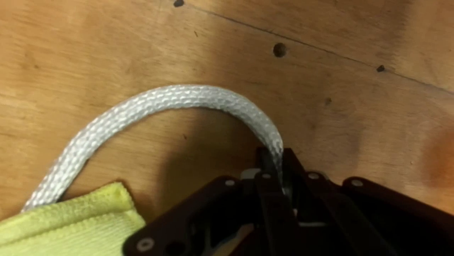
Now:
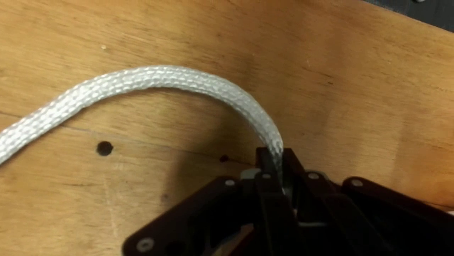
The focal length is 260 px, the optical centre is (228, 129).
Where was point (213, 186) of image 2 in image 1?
on the gripper
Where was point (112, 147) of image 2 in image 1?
[286, 51]
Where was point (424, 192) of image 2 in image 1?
out of view
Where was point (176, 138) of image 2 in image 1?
[341, 46]
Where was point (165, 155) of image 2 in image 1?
[331, 63]
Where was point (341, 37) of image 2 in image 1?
out of view
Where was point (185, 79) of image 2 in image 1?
moved
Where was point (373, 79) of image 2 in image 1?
out of view
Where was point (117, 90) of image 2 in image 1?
moved
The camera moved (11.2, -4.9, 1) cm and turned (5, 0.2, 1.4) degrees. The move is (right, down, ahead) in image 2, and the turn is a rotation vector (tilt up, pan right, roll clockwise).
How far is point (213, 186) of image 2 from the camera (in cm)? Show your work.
Same point in image 1: it moves with the camera, so can't triangulate
Depth ≈ 11.8 cm
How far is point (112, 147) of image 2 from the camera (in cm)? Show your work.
Same point in image 1: (286, 51)
Lens distortion: small
Corrected for the turn = (286, 51) rotated by (-5, -0.2, -1.4) degrees = (282, 74)
Parallax in x = 282 − 112 = 170 px
Pixels from centre = 282 − 228 = 54 px
Depth = (focal length × move right − pixels from centre × move ahead) ÷ parallax = (260 × 11.2 − 54 × 1) ÷ 170 = (2912 − 54) ÷ 170 = 2858 ÷ 170 = 16.8 cm
